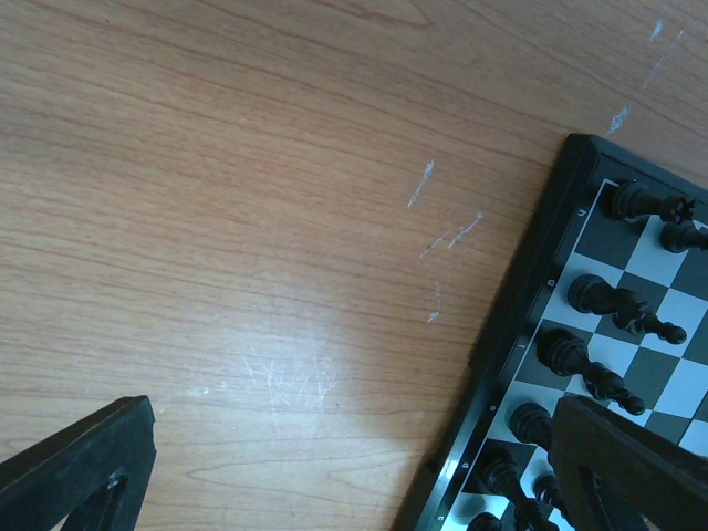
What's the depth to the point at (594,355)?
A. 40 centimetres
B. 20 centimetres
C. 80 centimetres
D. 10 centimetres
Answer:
B
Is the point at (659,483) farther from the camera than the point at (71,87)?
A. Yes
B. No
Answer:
B
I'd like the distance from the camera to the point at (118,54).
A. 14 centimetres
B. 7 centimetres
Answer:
A
